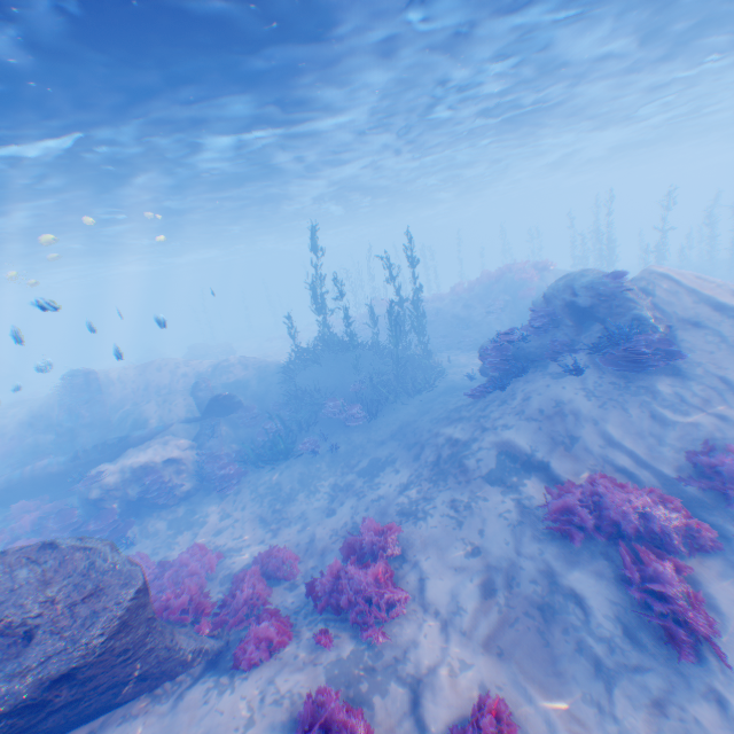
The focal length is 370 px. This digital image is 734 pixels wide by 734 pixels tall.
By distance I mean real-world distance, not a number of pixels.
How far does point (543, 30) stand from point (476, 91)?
405cm

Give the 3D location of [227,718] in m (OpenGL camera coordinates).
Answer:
(-2.01, -5.07, -5.30)

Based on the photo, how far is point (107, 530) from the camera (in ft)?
43.1

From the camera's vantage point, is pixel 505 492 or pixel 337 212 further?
pixel 337 212

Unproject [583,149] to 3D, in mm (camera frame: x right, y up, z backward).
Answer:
(19844, 19949, -33688)

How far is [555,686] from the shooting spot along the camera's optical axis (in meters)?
5.51

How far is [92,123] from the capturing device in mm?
12539

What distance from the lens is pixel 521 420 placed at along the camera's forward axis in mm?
10070

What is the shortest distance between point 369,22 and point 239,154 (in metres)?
10.1

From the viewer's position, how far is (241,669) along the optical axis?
21.0 feet

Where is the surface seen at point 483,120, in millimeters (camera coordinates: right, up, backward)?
(6453, 13637, -20344)

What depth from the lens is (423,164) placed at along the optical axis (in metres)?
27.3

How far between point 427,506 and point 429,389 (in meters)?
8.65

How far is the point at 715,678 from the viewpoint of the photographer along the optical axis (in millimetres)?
5160

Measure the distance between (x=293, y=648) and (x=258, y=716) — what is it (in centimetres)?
140

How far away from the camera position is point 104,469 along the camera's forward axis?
1448 cm

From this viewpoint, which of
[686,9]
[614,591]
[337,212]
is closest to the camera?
[614,591]

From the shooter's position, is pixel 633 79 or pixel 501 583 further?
pixel 633 79

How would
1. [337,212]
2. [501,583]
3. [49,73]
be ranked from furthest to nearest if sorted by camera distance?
[337,212] > [49,73] > [501,583]

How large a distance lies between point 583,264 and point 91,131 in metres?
39.1

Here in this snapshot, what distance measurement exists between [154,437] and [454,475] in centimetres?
1410

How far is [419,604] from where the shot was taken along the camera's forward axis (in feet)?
23.8

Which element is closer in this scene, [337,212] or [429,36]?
[429,36]
